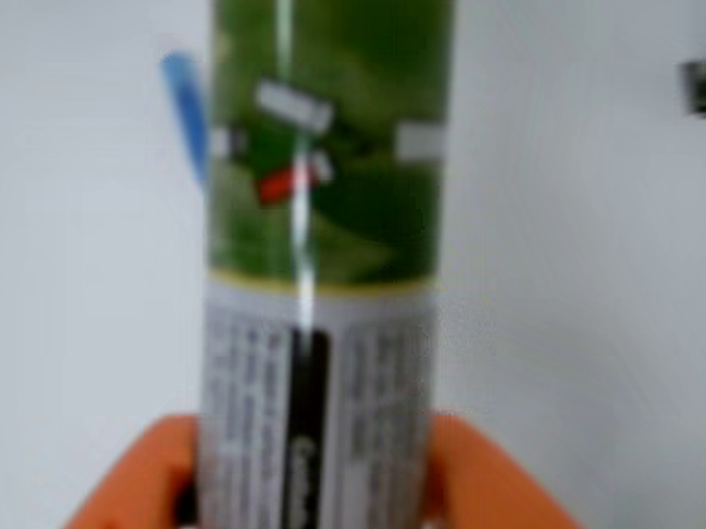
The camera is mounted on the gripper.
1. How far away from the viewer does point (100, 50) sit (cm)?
About 18.6 cm.
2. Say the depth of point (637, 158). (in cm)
About 25.7 cm.
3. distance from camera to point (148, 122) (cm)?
About 19.1 cm.
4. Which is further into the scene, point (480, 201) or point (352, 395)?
Point (480, 201).
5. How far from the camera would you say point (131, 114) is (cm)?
About 18.9 cm.
